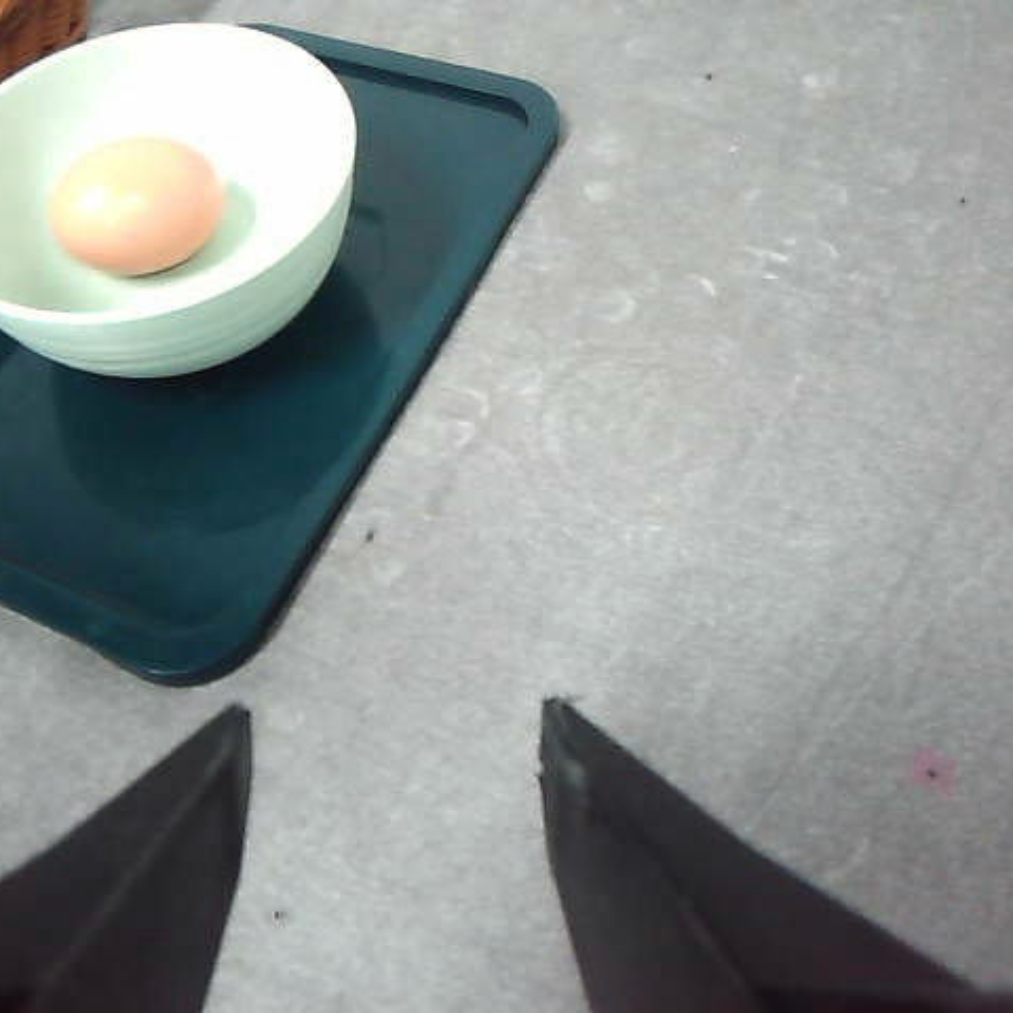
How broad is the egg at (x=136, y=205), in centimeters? Approximately 5.5 centimeters.
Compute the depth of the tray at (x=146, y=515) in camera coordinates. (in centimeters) Approximately 29.2 centimeters.
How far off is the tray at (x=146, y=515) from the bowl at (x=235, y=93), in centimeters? Approximately 14.8 centimeters.
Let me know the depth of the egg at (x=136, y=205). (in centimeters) Approximately 30.8 centimeters.
